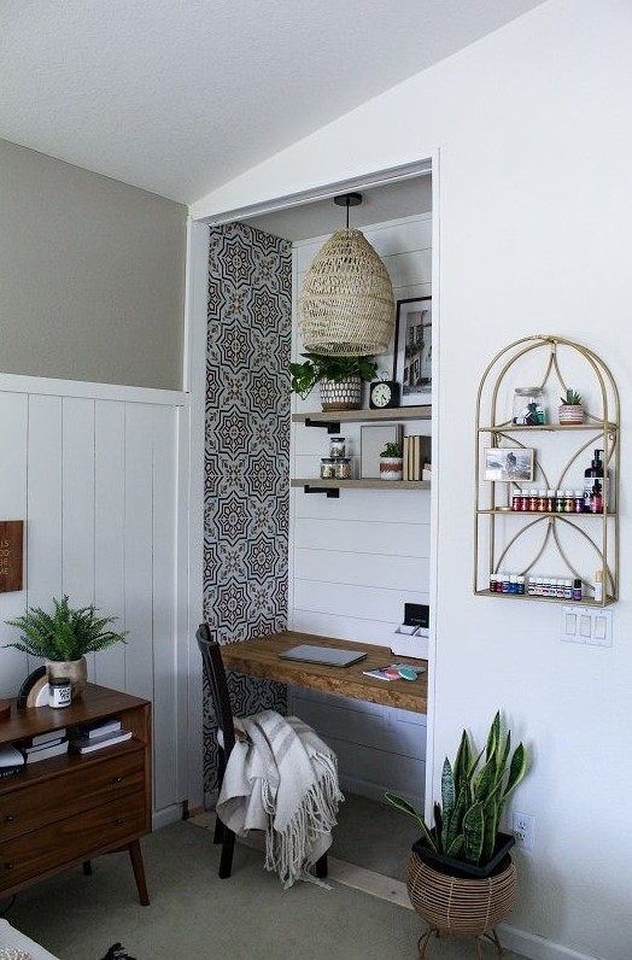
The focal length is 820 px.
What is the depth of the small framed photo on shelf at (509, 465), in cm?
253.3
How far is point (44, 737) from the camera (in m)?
2.613
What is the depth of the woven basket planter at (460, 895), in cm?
235.4
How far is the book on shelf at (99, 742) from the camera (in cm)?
268.6
